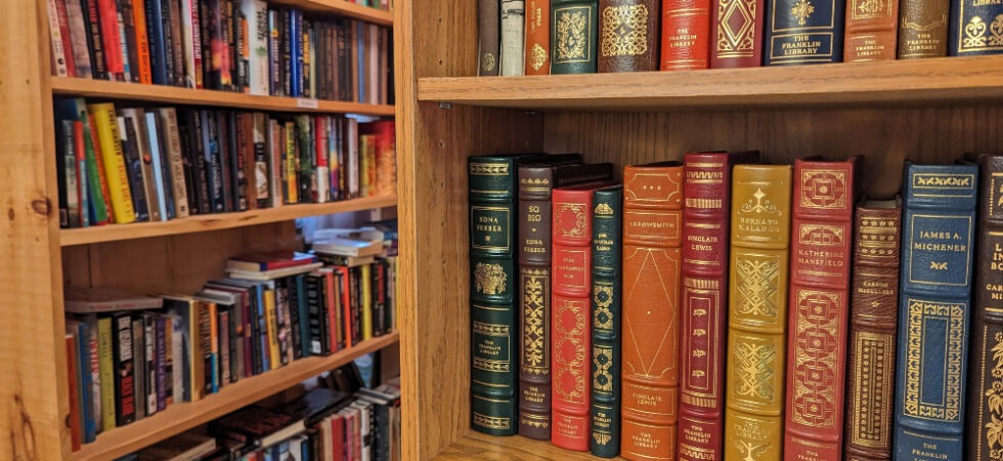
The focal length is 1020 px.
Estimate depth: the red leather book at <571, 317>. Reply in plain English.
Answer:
The image puts the red leather book at <571, 317> at a depth of 33.2 in.
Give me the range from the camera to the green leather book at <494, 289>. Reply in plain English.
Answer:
The camera sees the green leather book at <494, 289> at a depth of 34.2 in.
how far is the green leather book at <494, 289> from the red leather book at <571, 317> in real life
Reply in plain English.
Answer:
The distance from the red leather book at <571, 317> to the green leather book at <494, 289> is 2.8 in.
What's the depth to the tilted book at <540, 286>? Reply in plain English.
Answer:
Seen from the camera, the tilted book at <540, 286> lies at a depth of 33.7 in.
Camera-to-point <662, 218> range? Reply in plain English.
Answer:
The image puts point <662, 218> at a depth of 31.7 in.
